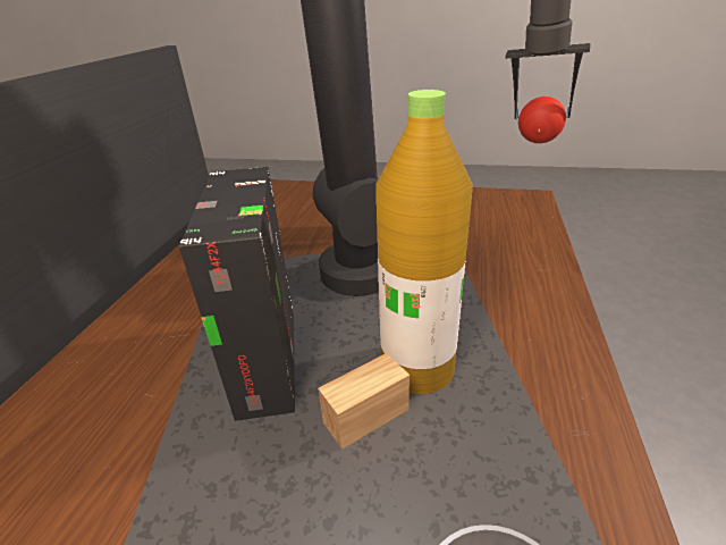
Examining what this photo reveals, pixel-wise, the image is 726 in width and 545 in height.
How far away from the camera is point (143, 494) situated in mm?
408

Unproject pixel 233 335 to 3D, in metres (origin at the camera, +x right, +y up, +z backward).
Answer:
(-0.122, -0.059, -0.408)

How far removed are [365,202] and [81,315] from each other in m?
0.55

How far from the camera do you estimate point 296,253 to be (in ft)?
2.51

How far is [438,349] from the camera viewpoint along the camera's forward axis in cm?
45.7

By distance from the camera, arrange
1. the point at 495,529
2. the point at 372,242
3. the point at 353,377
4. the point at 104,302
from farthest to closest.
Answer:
the point at 104,302
the point at 372,242
the point at 353,377
the point at 495,529

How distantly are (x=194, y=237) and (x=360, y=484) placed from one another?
26.8cm

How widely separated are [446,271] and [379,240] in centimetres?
7.0

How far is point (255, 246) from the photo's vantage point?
36.1 centimetres

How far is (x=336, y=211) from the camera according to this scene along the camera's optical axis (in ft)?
1.89

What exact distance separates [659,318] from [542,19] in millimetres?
1809

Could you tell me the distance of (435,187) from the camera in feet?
1.19

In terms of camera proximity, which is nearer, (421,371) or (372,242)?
(421,371)

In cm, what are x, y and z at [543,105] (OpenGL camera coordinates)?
(28.0, 25.9, -67.5)

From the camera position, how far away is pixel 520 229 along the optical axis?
800mm

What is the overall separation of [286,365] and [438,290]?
172mm

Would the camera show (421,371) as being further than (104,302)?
No

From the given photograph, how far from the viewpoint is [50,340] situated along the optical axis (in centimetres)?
70.5

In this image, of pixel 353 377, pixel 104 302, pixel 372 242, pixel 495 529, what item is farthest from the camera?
pixel 104 302

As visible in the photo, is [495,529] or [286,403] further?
[286,403]

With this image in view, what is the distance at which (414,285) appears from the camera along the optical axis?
411 millimetres

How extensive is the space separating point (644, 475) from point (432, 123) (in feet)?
1.22

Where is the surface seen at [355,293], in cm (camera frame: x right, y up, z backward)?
(-1.1, -3.1, -64.4)
